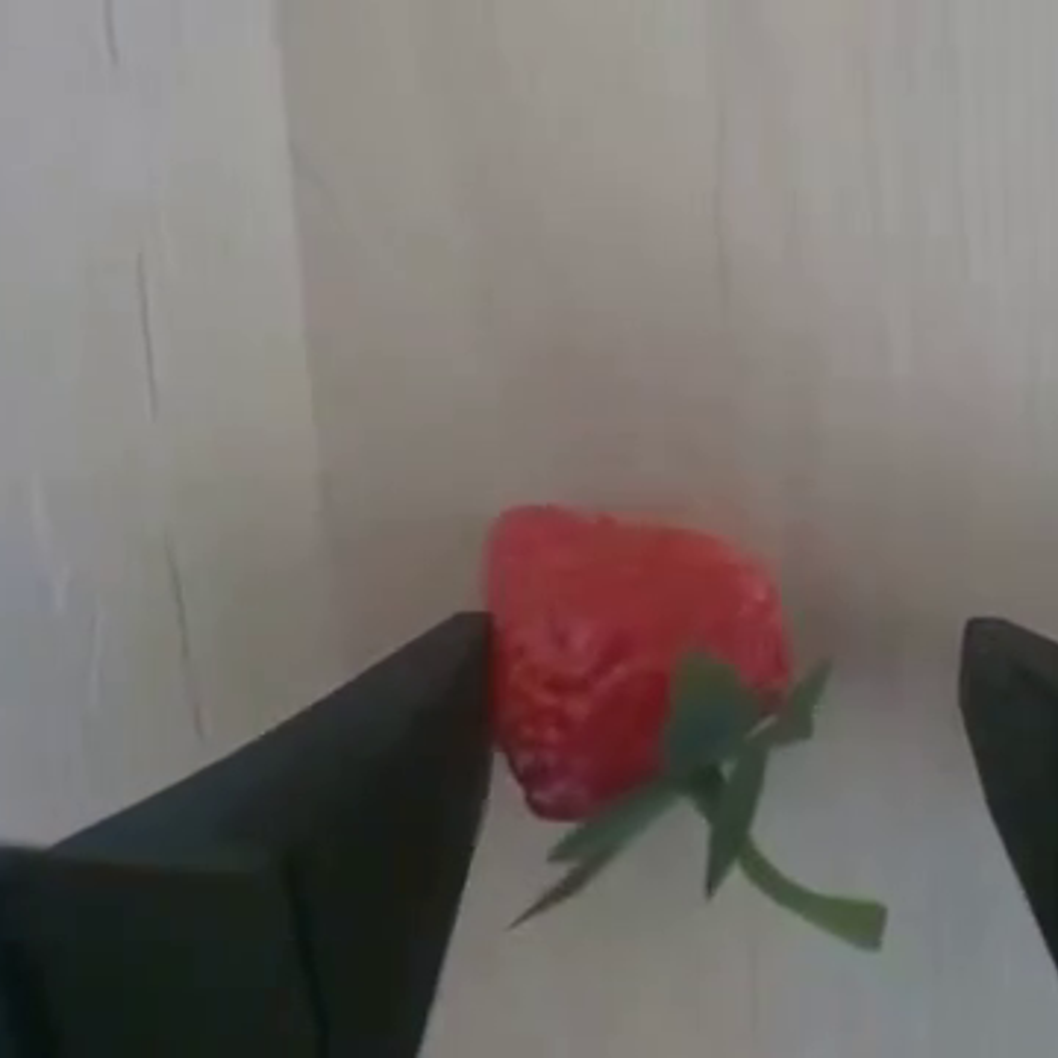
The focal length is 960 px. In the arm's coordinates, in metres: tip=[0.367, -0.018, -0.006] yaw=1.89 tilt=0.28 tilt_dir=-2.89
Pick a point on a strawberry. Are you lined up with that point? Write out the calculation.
Strawberry: pixel (627, 700)
Where the gripper would land: (728, 689)
Offset right in the picture: about -0.011 m
Offset up in the picture: about 0.004 m
Picture right, in the arm's axes = (cos(yaw), sin(yaw)) = (cos(1.89), sin(1.89)) = (-0.314, 0.949)
Picture up, in the arm's axes = (-sin(yaw), cos(yaw)) = (-0.949, -0.314)
Move = offset right * picture right + offset up * picture up = -0.011 * (-0.314, 0.949) + 0.004 * (-0.949, -0.314) = (0.000, -0.012) m
Goal = tip + move = (0.367, -0.018) + (0.000, -0.012) = (0.367, -0.030) m
Length of the move = sqrt(0.000^2 + (-0.012)^2) = 0.012 m
Lined up (within 0.02 m)? 0.012 < 0.02, so yes
